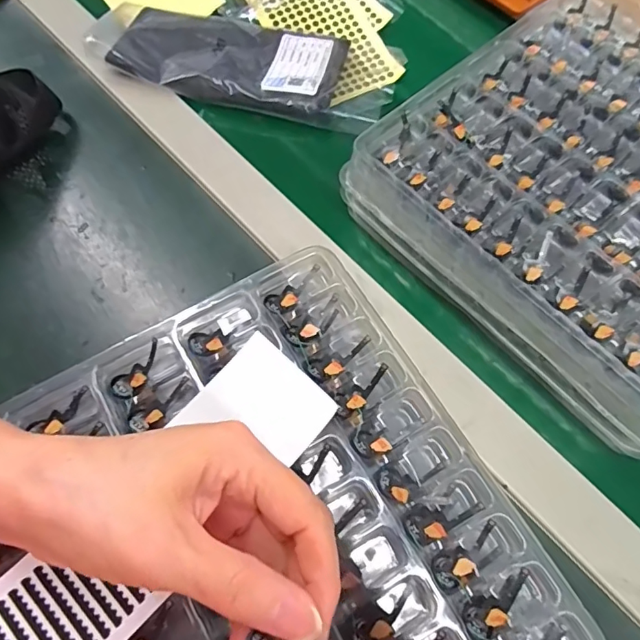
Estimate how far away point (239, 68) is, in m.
0.42
